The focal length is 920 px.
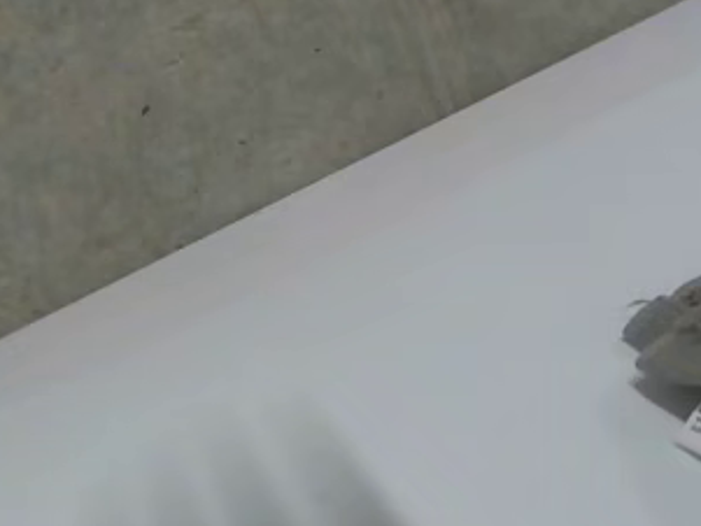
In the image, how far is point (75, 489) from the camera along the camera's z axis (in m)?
0.387

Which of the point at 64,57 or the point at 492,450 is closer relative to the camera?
the point at 492,450

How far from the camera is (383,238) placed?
522mm

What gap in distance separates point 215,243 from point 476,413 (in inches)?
13.28

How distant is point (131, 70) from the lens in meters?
0.615

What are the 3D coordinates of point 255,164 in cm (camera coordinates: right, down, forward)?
(-6.9, -7.2, 65.8)

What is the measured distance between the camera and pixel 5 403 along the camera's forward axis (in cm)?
51.3

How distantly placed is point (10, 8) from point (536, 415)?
44.7 cm

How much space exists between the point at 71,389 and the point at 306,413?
17.6cm

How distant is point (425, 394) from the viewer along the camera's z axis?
1.161 feet

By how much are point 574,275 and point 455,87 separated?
0.329 meters

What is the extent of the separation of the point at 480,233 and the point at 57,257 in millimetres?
312

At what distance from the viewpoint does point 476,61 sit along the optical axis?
695 millimetres

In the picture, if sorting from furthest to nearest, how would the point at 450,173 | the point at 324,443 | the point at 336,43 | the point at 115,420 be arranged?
the point at 336,43 → the point at 450,173 → the point at 115,420 → the point at 324,443

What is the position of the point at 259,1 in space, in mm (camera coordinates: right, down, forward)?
(-64, -185, 631)

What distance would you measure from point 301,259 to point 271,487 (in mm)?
220

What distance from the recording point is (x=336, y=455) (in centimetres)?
33.6

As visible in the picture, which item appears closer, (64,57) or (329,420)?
(329,420)

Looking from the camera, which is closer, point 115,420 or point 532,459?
point 532,459

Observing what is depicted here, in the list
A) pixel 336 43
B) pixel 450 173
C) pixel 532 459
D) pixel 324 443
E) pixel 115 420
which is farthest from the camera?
pixel 336 43

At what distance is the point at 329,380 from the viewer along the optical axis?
0.391 meters

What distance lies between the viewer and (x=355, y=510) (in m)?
0.303

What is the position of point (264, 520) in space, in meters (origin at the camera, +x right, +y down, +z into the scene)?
(-0.029, 0.086, 0.316)
